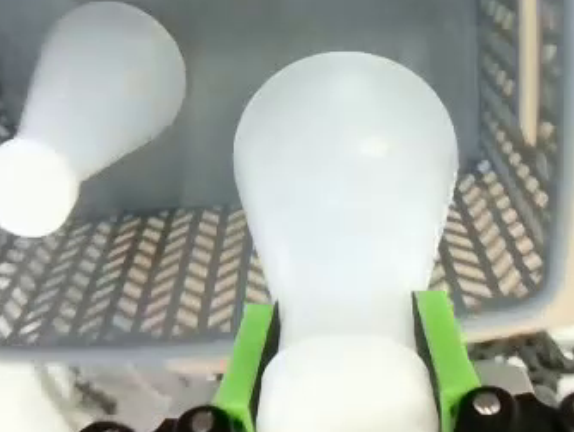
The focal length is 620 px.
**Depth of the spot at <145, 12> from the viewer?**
0.319 m

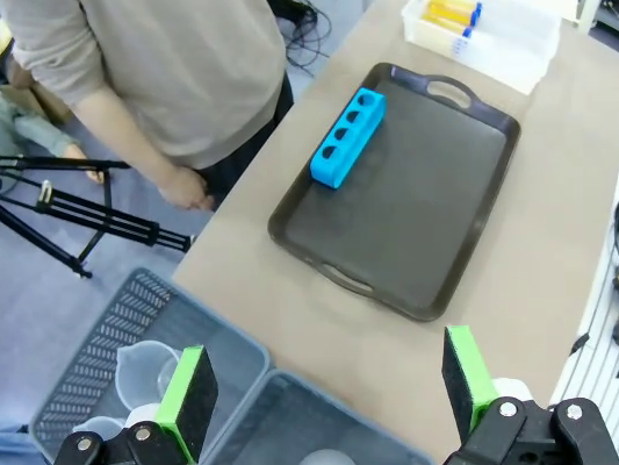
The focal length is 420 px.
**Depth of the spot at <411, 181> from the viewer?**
0.657 m

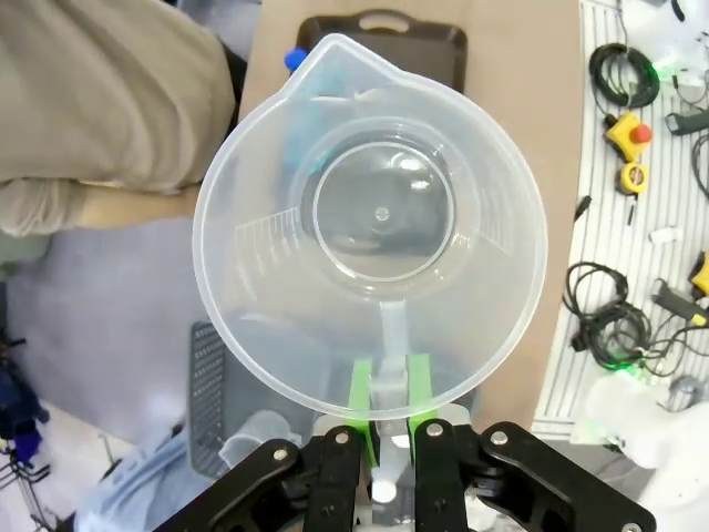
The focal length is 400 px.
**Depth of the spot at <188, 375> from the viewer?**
0.603 m

